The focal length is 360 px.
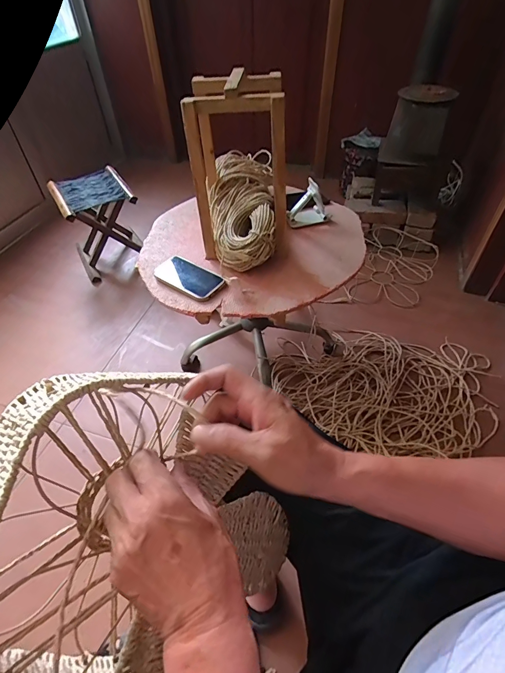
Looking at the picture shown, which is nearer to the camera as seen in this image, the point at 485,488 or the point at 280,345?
the point at 485,488

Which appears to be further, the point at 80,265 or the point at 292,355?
the point at 80,265

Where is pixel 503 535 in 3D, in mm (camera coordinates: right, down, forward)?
(228, 181, 329)

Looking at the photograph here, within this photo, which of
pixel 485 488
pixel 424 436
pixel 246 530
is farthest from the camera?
pixel 424 436

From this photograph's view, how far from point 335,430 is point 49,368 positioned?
0.909m

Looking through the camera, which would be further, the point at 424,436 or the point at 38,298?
the point at 38,298

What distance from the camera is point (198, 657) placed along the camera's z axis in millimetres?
238

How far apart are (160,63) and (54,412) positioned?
73.43 inches

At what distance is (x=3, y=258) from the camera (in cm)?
162.5

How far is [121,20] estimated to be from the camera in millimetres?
1541

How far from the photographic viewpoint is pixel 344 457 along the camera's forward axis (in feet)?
1.072

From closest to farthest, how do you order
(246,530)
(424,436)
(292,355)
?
(246,530) < (424,436) < (292,355)

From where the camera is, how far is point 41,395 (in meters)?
0.368

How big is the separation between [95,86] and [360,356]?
179.6 centimetres

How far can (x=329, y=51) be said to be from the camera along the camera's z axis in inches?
49.24

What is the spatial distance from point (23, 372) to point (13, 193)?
0.883 meters

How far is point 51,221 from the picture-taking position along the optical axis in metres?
1.712

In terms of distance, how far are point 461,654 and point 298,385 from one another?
798 mm

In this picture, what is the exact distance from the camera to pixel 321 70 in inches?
54.06

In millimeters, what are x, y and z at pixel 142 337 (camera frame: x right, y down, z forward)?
(-370, 3, 1218)

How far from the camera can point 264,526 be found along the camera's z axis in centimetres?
44.7

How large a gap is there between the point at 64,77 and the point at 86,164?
36.7 centimetres

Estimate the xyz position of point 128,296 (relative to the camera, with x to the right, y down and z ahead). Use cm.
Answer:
(-46.2, -14.8, 135.7)
